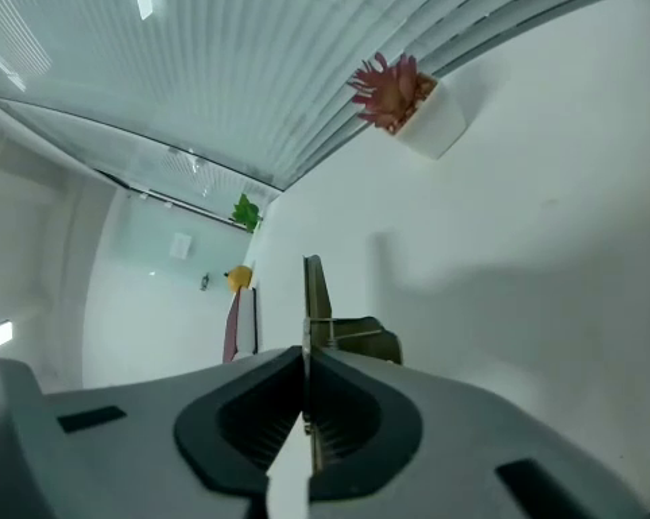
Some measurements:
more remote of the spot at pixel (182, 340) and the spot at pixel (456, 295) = spot at pixel (182, 340)
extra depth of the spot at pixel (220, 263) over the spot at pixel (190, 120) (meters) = 2.1
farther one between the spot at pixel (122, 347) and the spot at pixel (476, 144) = spot at pixel (122, 347)
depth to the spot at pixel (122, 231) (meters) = 1.9
